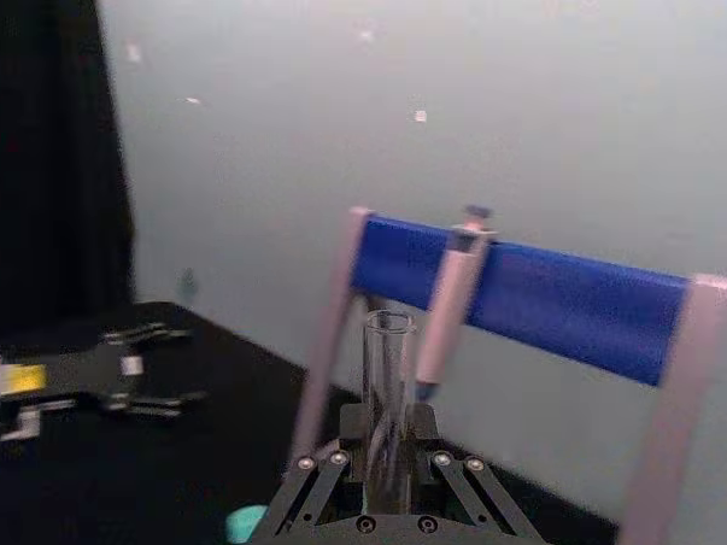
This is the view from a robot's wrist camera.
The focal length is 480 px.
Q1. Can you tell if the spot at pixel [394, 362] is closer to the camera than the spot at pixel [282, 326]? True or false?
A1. True

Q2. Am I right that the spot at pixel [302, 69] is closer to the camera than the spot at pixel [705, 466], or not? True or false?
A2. False

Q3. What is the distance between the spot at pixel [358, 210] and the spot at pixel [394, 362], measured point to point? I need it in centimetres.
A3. ~31.9cm

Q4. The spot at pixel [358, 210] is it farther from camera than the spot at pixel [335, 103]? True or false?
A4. False

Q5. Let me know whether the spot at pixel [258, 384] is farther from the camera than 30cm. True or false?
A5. True

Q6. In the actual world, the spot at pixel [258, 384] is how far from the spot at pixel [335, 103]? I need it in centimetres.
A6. ~38.4cm

